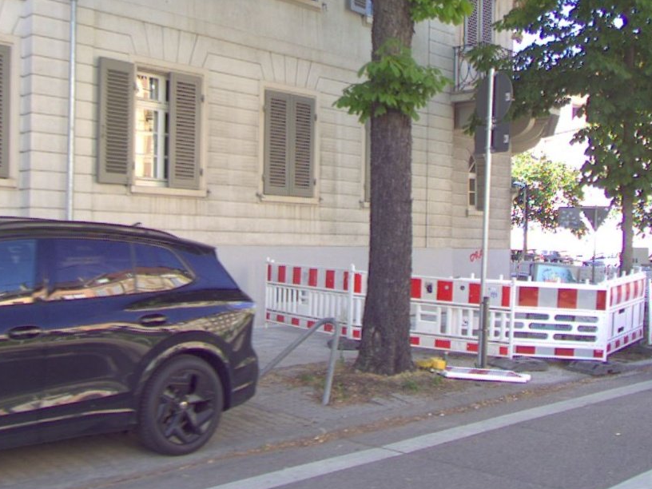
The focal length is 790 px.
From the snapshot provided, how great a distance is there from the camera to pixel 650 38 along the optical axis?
12.7m

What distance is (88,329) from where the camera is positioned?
502 cm

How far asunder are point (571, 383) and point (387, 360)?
2.41 metres

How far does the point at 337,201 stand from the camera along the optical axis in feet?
46.9

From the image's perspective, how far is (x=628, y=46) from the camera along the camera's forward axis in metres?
13.5

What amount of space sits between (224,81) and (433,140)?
5.51m

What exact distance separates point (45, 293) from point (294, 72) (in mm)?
9200

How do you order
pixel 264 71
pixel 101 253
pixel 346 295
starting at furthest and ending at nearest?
1. pixel 264 71
2. pixel 346 295
3. pixel 101 253

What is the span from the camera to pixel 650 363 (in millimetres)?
11403

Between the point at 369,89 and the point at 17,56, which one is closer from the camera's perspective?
the point at 369,89

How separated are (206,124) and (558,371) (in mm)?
6007

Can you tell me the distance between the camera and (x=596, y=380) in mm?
9827

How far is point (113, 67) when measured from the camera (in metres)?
10.7

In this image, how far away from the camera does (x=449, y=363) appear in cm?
934

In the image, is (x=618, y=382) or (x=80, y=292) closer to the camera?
(x=80, y=292)

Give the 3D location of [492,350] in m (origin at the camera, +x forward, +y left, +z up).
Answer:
(10.22, -2.04, -1.27)

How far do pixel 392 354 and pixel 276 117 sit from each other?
229 inches

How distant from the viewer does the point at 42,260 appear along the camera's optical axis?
5668 mm

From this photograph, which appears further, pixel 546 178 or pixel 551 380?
pixel 546 178

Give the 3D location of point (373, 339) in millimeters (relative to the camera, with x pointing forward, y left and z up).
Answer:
(8798, -501, -1006)

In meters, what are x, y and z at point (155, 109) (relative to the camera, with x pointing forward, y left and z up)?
(11.76, 2.58, 1.95)

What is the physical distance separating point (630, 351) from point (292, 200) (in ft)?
18.4

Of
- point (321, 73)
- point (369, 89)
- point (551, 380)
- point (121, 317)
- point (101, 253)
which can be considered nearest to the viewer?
point (121, 317)
